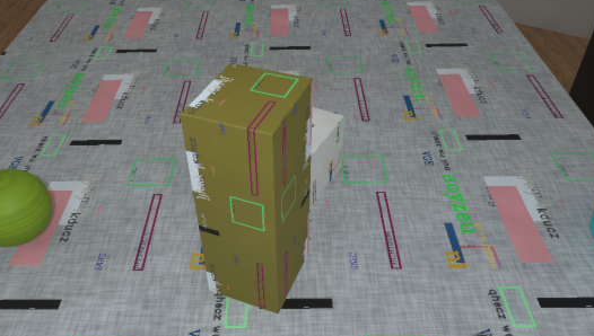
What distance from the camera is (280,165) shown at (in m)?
0.380

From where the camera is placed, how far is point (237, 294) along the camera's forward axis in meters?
0.479

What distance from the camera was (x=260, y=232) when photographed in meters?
0.414

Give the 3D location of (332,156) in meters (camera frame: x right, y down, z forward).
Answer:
(0.038, -0.013, 0.595)

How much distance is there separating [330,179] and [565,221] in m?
0.248

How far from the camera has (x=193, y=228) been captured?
1.825 feet

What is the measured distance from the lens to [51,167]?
63.4 centimetres

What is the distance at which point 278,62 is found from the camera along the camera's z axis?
2.736 ft

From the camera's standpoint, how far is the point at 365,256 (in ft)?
1.733

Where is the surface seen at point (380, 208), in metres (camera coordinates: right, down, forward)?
(0.089, 0.044, 0.582)

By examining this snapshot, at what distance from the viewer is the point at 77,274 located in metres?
0.507

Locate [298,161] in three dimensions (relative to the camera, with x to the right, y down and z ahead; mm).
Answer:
(1, -5, 422)

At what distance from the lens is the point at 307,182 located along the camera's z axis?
46.3cm
